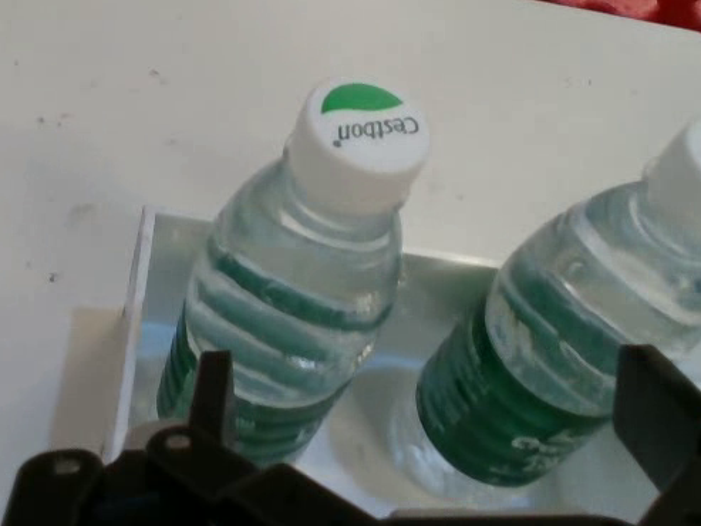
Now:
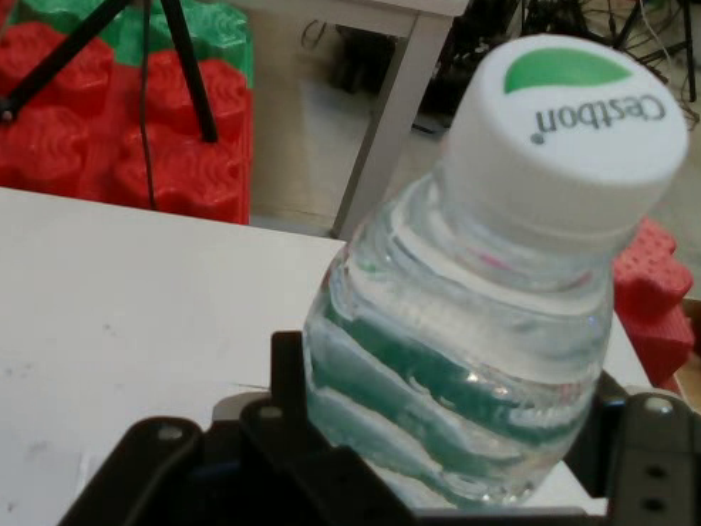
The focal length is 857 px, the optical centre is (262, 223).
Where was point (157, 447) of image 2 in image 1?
on the gripper
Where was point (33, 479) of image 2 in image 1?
[78, 247]
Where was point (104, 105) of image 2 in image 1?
out of view
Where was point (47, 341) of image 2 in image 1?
[84, 88]
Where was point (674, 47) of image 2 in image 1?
out of view
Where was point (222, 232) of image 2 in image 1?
out of view
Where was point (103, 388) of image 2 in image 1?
[154, 145]
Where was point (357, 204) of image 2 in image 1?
out of view
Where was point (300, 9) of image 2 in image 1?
out of view
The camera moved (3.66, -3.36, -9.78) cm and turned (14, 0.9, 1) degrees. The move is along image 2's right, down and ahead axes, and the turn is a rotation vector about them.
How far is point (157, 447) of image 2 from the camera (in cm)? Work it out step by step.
Same point in image 1: it moves with the camera, so can't triangulate
Depth by eye ≈ 12.8 cm
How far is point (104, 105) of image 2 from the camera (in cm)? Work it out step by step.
Same point in image 1: out of view, so can't triangulate
Depth by eye ≈ 92.9 cm
